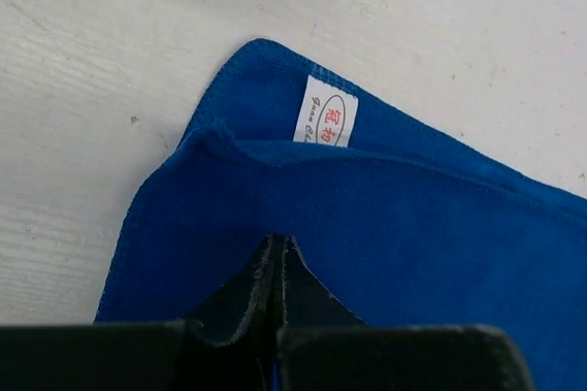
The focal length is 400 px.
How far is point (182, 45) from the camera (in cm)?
14.9
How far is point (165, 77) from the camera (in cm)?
14.8
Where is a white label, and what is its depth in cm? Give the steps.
Position in the image: (327, 117)
Opposite edges: (320, 143), (334, 88)
Apparent size = √((334 − 320)² + (143 − 88)²) = 57 px
Actual size ≈ 2.4 cm
Distance = focal length × actual size / apparent size = 400 × 2.4 / 57 = 16.8 cm
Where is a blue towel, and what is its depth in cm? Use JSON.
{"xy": [423, 232], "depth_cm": 19.1}
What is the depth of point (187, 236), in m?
0.156
